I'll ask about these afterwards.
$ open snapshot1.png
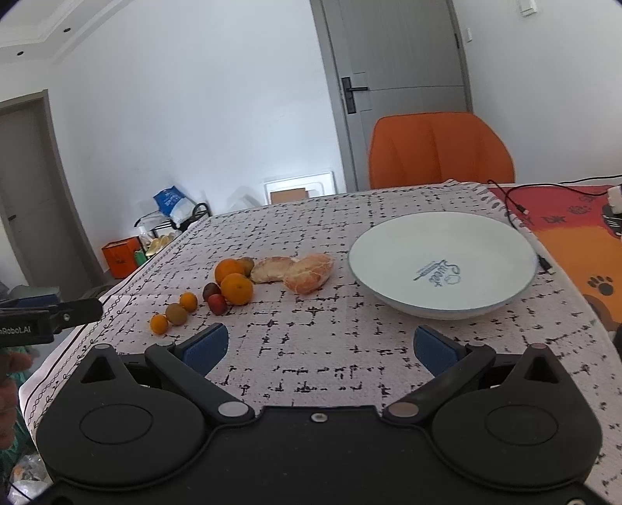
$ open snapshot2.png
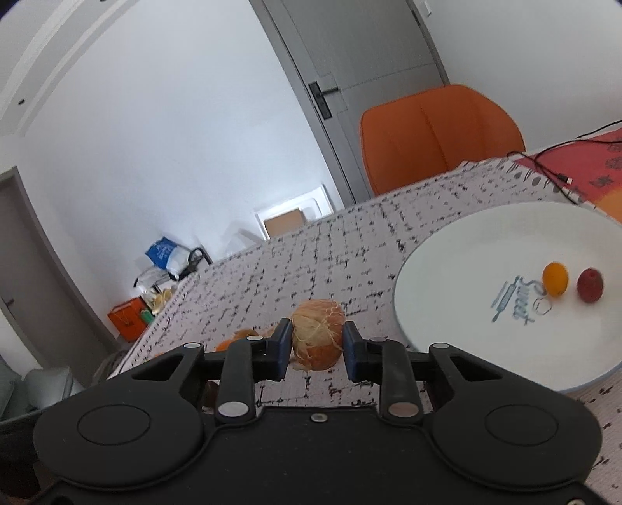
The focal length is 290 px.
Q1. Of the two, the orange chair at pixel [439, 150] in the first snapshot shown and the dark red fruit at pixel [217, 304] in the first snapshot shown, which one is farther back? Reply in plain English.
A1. Of the two, the orange chair at pixel [439, 150] in the first snapshot shown and the dark red fruit at pixel [217, 304] in the first snapshot shown, the farther is the orange chair.

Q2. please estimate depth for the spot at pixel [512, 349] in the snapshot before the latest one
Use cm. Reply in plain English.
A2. From the lens, the spot at pixel [512, 349] in the snapshot before the latest one is about 19.4 cm away.

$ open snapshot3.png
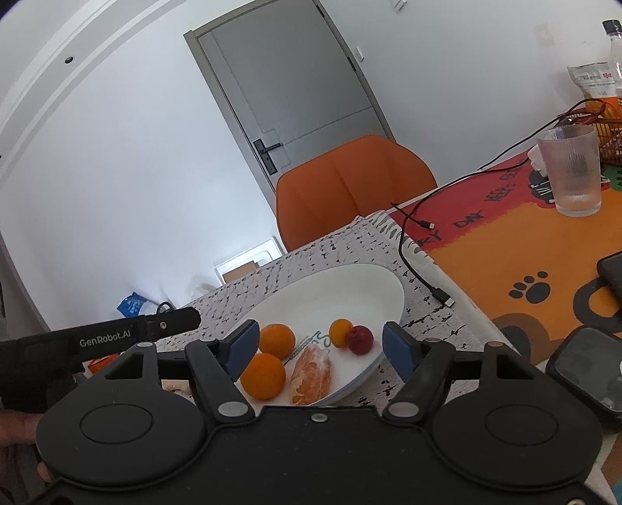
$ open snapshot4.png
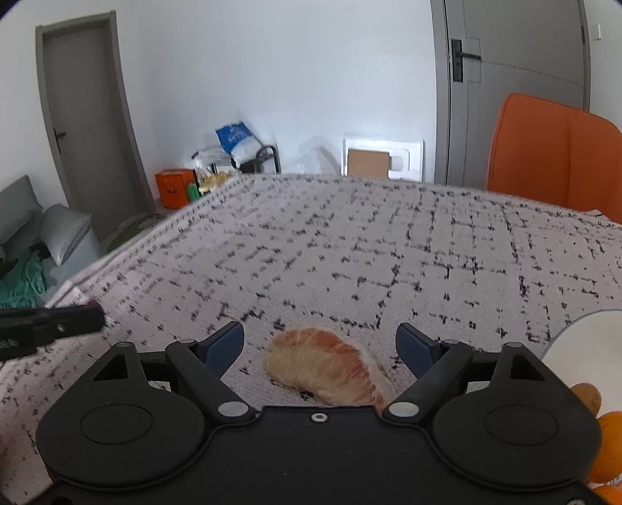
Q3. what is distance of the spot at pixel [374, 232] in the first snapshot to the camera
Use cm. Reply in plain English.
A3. The picture puts the spot at pixel [374, 232] in the first snapshot at a depth of 35.6 cm.

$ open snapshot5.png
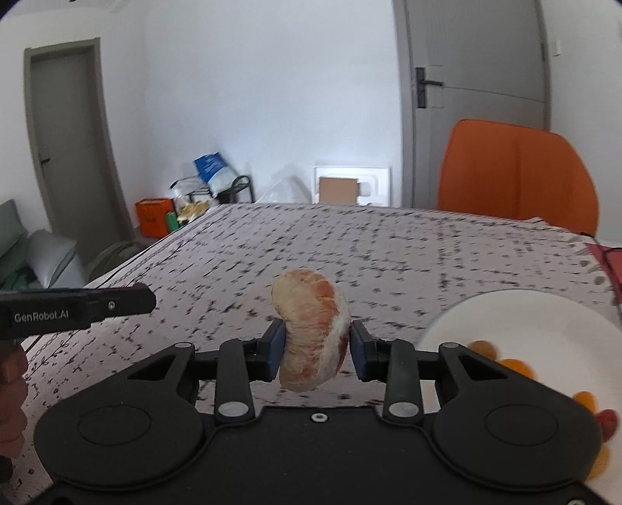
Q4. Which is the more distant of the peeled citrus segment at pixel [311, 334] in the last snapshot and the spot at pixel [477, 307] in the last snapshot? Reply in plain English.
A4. From the camera's viewpoint, the farther of the peeled citrus segment at pixel [311, 334] in the last snapshot and the spot at pixel [477, 307] in the last snapshot is the spot at pixel [477, 307] in the last snapshot.

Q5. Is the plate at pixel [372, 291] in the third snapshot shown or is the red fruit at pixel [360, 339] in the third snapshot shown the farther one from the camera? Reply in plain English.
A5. When the plate at pixel [372, 291] in the third snapshot shown and the red fruit at pixel [360, 339] in the third snapshot shown are compared by camera distance, the farther is the plate.

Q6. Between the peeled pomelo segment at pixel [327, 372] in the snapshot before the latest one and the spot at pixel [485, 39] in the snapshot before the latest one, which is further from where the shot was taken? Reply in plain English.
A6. Of the spot at pixel [485, 39] in the snapshot before the latest one and the peeled pomelo segment at pixel [327, 372] in the snapshot before the latest one, the one sitting further away is the spot at pixel [485, 39] in the snapshot before the latest one.

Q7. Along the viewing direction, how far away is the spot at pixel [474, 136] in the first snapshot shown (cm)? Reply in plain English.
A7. As far as I can tell, the spot at pixel [474, 136] in the first snapshot shown is 76.5 cm from the camera.

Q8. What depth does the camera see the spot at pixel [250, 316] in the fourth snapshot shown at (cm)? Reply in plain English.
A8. The distance between the camera and the spot at pixel [250, 316] in the fourth snapshot shown comes out to 20.5 cm.

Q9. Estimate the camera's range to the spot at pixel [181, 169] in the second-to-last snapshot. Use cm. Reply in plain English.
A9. The distance from the camera to the spot at pixel [181, 169] in the second-to-last snapshot is 220.8 cm.

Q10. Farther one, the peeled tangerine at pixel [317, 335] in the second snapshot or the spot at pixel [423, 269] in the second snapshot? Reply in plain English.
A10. Checking the peeled tangerine at pixel [317, 335] in the second snapshot against the spot at pixel [423, 269] in the second snapshot, the farther from the camera turns out to be the spot at pixel [423, 269] in the second snapshot.

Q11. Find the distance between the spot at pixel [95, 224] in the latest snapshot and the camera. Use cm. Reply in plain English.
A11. The camera sees the spot at pixel [95, 224] in the latest snapshot at a depth of 205.7 cm.

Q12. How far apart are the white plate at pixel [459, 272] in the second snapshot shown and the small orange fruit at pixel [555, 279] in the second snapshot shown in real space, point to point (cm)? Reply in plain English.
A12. The real-world distance between the white plate at pixel [459, 272] in the second snapshot shown and the small orange fruit at pixel [555, 279] in the second snapshot shown is approximately 8.7 cm.

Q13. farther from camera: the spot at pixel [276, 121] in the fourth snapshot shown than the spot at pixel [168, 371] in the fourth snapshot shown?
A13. yes

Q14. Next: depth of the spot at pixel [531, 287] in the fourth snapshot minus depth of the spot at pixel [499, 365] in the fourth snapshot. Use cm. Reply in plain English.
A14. Depth-wise, the spot at pixel [531, 287] in the fourth snapshot exceeds the spot at pixel [499, 365] in the fourth snapshot by 12.4 cm.

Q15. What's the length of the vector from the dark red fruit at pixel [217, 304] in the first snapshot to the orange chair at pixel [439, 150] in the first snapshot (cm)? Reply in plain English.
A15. The straight-line distance between the dark red fruit at pixel [217, 304] in the first snapshot and the orange chair at pixel [439, 150] in the first snapshot is 80.1 cm.

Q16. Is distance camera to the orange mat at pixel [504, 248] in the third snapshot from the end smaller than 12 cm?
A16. no

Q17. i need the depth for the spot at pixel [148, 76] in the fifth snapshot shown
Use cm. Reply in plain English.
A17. The depth at the spot at pixel [148, 76] in the fifth snapshot shown is 171.3 cm.

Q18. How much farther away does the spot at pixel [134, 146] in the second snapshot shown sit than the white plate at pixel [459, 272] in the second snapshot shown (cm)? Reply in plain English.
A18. The additional distance from the camera to the spot at pixel [134, 146] in the second snapshot shown, beyond the white plate at pixel [459, 272] in the second snapshot shown, is 135.9 cm.

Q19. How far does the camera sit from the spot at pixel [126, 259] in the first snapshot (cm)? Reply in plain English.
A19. As far as I can tell, the spot at pixel [126, 259] in the first snapshot is 214.7 cm from the camera.

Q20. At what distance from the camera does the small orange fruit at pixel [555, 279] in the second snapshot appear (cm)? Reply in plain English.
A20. From the lens, the small orange fruit at pixel [555, 279] in the second snapshot is about 16.0 cm away.

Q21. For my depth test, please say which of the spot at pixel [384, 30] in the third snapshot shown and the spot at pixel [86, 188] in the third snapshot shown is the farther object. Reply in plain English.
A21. Of the pair the spot at pixel [384, 30] in the third snapshot shown and the spot at pixel [86, 188] in the third snapshot shown, the one farther out is the spot at pixel [86, 188] in the third snapshot shown.

